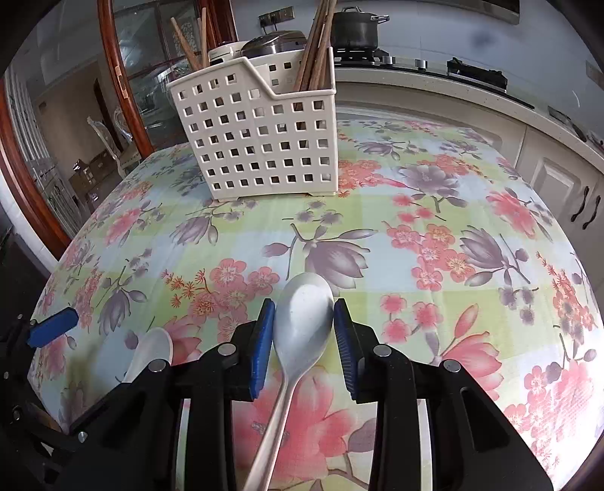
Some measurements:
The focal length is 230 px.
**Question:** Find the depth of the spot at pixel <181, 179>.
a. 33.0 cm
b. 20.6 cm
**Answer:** a.

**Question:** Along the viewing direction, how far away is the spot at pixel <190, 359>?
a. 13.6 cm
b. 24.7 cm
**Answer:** a.

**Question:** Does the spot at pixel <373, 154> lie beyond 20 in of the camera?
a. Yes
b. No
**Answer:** b.

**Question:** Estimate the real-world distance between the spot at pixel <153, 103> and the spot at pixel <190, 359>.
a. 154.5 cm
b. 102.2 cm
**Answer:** a.

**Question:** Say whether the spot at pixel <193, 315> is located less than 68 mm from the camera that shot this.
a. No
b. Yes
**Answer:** a.

